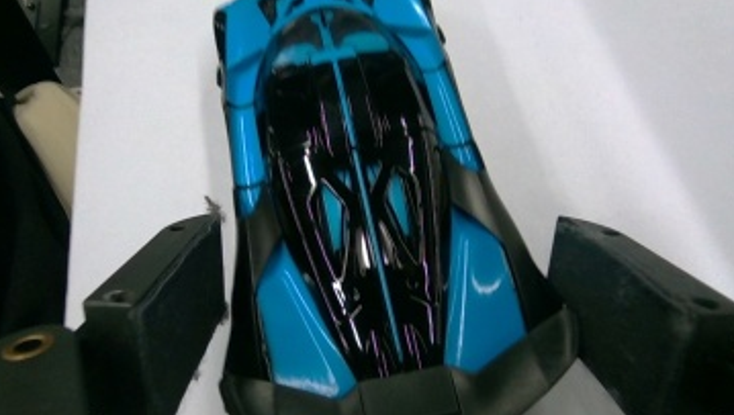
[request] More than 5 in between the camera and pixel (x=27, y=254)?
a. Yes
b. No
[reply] a.
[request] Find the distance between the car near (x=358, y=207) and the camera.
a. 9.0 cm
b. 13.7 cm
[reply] a.
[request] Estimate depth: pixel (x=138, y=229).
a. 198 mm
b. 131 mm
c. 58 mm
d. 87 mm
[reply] b.
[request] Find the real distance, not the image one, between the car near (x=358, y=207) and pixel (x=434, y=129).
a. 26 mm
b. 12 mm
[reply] a.
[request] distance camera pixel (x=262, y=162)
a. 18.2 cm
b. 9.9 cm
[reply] b.
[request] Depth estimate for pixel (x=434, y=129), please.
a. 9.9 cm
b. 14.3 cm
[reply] a.
